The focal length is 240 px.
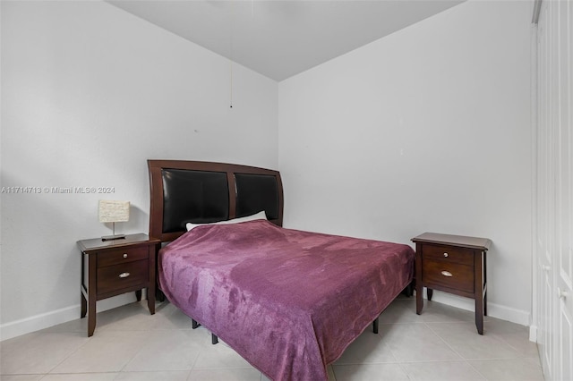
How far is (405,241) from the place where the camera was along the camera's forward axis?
2.69 m

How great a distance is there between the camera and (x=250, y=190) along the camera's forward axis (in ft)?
11.0

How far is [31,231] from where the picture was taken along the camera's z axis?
1.97 meters

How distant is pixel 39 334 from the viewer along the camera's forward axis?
1.93 m

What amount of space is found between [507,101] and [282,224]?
2.97m

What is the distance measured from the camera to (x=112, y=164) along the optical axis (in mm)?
2377

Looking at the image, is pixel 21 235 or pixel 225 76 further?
pixel 225 76

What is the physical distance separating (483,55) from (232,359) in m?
3.29

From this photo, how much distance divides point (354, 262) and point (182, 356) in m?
1.38

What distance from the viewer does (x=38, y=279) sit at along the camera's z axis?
200 centimetres

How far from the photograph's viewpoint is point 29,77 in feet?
6.41

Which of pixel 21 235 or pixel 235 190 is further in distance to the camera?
pixel 235 190

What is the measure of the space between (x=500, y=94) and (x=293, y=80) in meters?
2.64

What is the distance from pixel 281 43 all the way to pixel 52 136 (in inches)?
101

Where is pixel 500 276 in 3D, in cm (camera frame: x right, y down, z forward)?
(192, 77, 216)

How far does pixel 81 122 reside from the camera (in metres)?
2.21

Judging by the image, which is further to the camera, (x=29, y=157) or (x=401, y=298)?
(x=401, y=298)

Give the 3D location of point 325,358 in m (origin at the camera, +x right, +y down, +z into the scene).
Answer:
(0.19, 0.82, 1.17)

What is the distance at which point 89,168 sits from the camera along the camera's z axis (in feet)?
7.36

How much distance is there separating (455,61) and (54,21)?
12.0 ft

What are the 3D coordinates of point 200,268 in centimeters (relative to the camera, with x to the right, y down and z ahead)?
(-64, 58, 179)

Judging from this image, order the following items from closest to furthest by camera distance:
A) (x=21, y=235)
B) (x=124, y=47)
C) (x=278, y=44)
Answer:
(x=21, y=235), (x=124, y=47), (x=278, y=44)

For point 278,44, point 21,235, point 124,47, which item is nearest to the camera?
point 21,235
